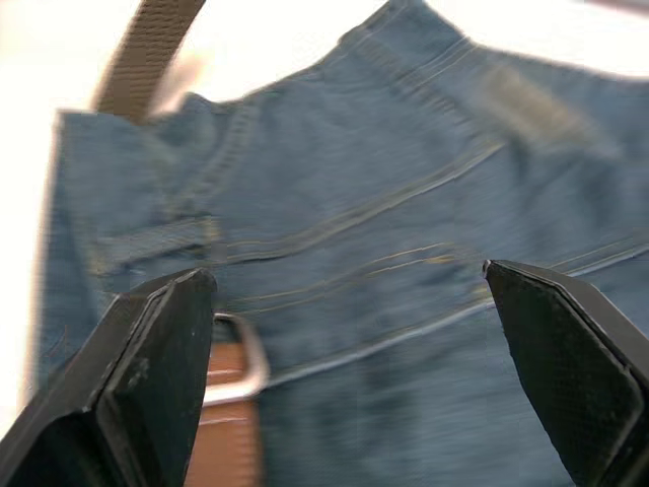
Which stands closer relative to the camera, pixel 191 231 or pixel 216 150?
pixel 191 231

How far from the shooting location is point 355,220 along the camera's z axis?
8.92 inches

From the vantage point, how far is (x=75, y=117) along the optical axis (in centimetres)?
22.2

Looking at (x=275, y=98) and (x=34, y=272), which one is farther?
(x=275, y=98)

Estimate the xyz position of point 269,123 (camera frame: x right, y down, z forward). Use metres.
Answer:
(-0.038, -0.084, 0.279)

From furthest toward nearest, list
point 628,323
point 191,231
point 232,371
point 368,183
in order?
point 368,183 > point 191,231 > point 232,371 > point 628,323

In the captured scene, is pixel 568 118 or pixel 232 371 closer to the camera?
pixel 232 371

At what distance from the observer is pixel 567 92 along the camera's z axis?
31.7 cm

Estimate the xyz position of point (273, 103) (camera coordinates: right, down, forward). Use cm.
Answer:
(-3.7, -10.2, 29.2)

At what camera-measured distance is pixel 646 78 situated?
331 mm

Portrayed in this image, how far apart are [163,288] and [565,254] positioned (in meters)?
0.212

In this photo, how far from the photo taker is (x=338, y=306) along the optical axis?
19.0 cm

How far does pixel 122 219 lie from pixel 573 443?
197 mm

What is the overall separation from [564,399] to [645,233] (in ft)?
0.642

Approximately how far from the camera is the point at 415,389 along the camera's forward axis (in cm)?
16.8

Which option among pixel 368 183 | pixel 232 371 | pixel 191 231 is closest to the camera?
pixel 232 371

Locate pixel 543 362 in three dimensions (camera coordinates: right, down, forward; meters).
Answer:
(0.043, 0.024, 0.078)

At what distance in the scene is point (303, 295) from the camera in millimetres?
193

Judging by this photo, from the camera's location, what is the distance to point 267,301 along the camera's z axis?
191 mm

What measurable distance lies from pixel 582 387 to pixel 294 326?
5.13 inches

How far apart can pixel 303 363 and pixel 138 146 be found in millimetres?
153

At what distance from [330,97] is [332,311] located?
181 mm

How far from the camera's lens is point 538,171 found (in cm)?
24.9
